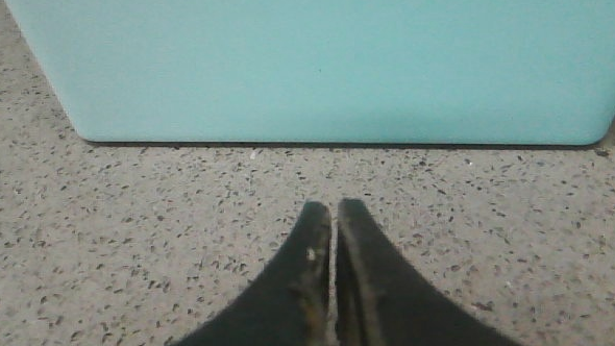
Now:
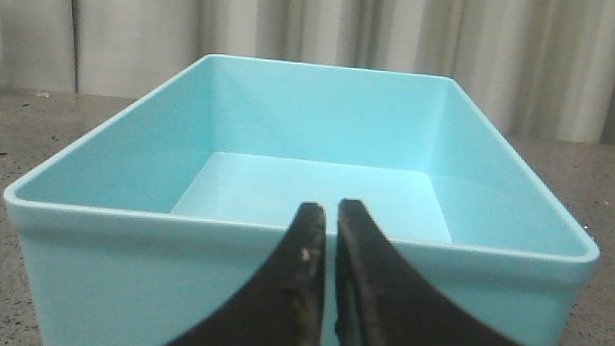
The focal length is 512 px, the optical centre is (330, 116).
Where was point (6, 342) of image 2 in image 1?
[33, 113]
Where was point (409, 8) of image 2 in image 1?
out of view
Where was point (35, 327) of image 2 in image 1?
[62, 98]
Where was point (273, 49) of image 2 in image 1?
out of view
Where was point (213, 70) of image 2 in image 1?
out of view
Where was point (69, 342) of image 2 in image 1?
[81, 84]
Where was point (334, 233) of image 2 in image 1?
moved
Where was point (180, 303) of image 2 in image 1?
[190, 20]
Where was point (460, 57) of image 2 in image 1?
out of view
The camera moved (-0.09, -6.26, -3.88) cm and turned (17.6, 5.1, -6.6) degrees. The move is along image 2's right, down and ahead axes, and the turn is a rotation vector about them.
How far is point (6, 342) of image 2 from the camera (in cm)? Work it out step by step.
Same point in image 1: (33, 113)
Lens distortion: small
With the camera's turn undone = (33, 113) rotated by (-17.6, -5.1, 6.6) degrees = (-51, 238)
Disparity in y = 238 − 342 = -104 px
Pixels from centre = 238 − 116 = 122 px
Depth = (focal length × move down − pixels from centre × move ahead) / disparity = (512 × (-6.26) − 122 × (-3.88)) / (-104) = (-3205.12 − (-473.36)) / (-104) = -2731.76 / (-104) = 26.3 cm
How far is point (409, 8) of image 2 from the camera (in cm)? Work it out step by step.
Same point in image 1: out of view, so can't triangulate
Depth ≈ 65.0 cm
